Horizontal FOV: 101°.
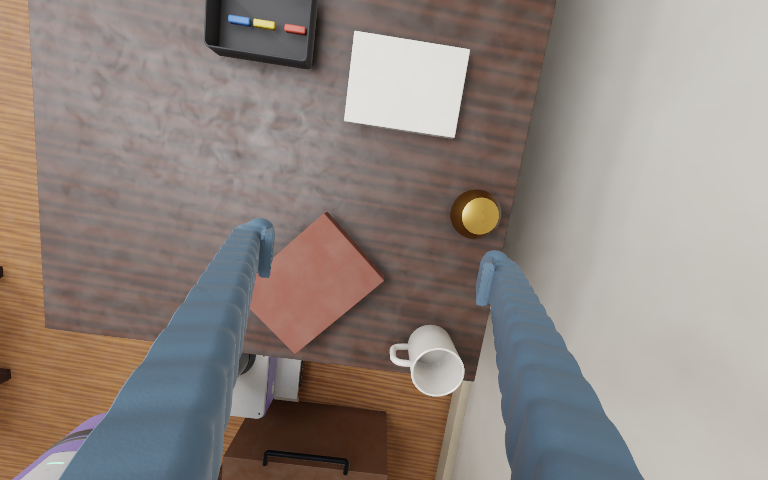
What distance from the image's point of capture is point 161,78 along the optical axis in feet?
1.755

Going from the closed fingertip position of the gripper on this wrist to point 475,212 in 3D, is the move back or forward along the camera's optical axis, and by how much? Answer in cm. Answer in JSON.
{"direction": "forward", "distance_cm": 23.8}

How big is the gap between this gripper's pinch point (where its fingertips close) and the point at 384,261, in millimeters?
295

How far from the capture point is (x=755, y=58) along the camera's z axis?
466 mm

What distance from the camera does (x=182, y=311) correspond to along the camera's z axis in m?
0.111

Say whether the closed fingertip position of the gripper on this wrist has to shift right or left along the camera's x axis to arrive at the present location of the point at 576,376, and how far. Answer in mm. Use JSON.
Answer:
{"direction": "right", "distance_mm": 71}

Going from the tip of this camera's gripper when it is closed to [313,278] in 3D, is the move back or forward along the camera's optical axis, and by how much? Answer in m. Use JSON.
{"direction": "forward", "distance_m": 0.262}

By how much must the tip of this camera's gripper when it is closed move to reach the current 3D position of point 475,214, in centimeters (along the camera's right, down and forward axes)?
(16.2, -6.1, 23.8)

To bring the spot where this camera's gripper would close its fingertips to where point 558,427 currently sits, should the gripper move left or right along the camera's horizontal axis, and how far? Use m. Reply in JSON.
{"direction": "right", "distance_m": 0.050}

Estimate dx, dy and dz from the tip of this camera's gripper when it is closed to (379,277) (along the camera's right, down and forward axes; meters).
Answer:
(-0.002, 0.049, 0.263)

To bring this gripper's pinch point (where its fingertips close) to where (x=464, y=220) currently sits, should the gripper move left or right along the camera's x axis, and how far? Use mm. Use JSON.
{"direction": "right", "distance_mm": 145}

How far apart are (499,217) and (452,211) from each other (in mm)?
81

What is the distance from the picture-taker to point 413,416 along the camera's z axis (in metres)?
1.542

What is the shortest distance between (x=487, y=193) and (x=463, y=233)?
8.1 centimetres

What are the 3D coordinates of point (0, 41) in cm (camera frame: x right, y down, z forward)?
(-148.3, -76.8, 122.7)

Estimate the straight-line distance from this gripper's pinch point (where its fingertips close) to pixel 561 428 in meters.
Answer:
0.230

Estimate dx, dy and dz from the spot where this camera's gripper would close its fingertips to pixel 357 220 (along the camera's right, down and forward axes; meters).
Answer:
(-0.042, -0.054, 0.279)

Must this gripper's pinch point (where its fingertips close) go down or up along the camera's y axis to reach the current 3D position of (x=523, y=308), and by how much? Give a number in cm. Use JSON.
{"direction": "down", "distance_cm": 1.9}

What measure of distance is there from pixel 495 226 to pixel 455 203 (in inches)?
3.14

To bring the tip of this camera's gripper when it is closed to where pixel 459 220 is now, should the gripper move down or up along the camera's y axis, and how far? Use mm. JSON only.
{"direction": "up", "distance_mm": 52}
